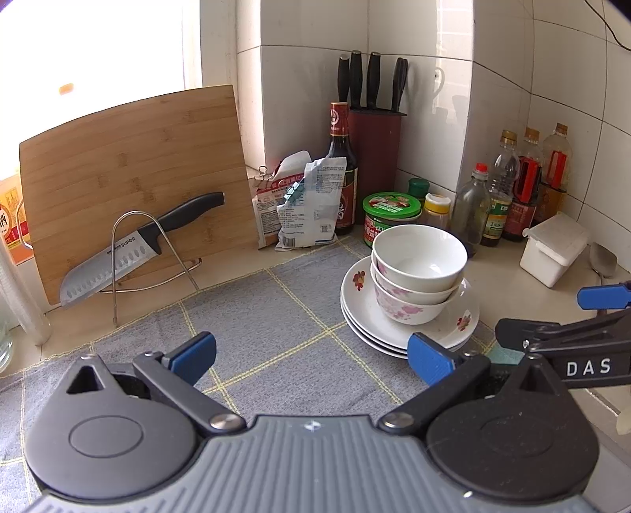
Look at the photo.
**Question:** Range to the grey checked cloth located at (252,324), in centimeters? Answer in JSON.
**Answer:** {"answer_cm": 37.5}

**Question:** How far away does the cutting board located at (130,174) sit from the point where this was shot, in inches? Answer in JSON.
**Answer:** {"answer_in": 13.4}

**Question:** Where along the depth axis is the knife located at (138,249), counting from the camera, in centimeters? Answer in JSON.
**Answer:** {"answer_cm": 35.6}

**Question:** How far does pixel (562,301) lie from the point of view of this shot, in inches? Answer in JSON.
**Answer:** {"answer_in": 15.5}

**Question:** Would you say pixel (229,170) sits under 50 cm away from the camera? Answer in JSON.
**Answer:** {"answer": true}

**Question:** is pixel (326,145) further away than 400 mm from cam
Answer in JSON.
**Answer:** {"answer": true}

